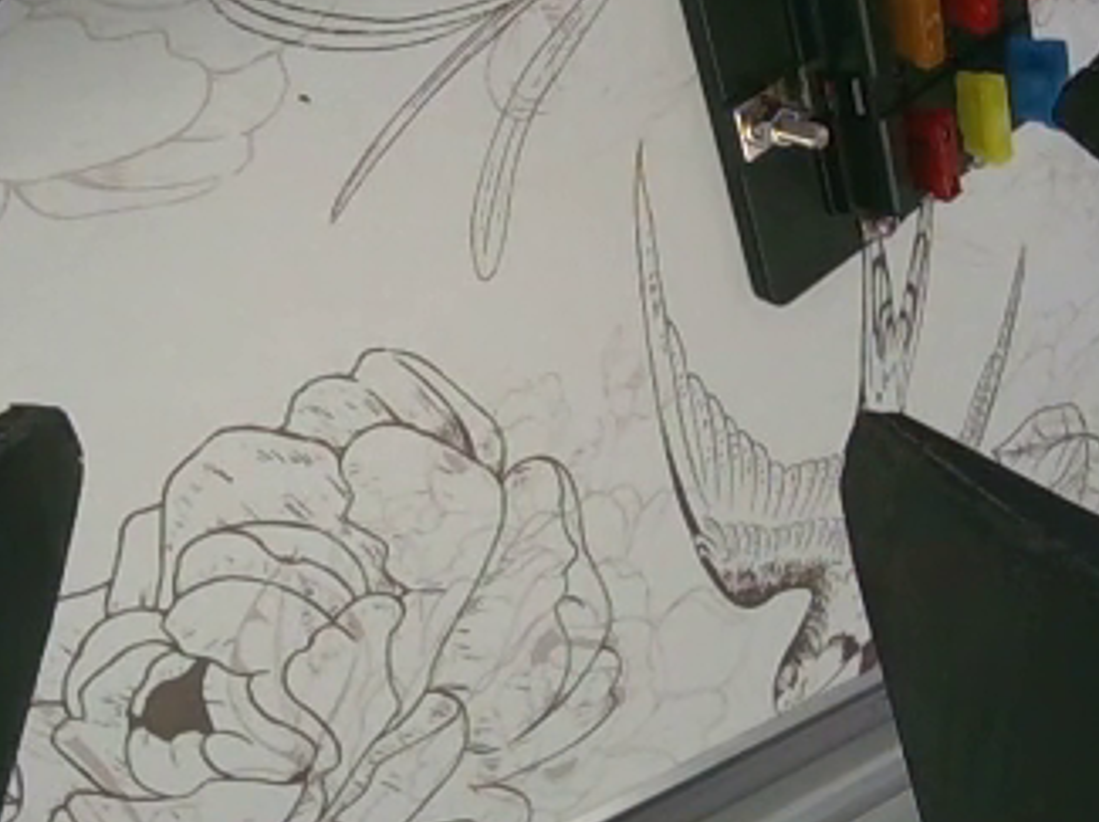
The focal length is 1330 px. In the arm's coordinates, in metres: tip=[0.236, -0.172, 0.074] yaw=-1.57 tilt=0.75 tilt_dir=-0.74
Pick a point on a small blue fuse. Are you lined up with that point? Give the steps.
Small blue fuse: at (1036, 65)
Going straight down, the gripper lands at: (189, 259)
Offset right in the image ≈ 0.158 m
Offset up in the image ≈ 0.020 m
Image right, in the arm's axes = (cos(yaw), sin(yaw)) = (cos(-1.57), sin(-1.57)) = (0.001, -1.000)
Image up, in the arm's axes = (-sin(yaw), cos(yaw)) = (1.000, 0.001)
Move = offset right * image right + offset up * image up = 0.158 * (0.001, -1.000) + 0.020 * (1.000, 0.001) = (0.020, -0.158) m
Target = tip + move = (0.236, -0.172) + (0.020, -0.158) = (0.256, -0.330) m
Distance to move = sqrt(0.020^2 + (-0.158)^2) = 0.159 m
Lined up (within 0.02 m)? 0.159 >= 0.02, so no
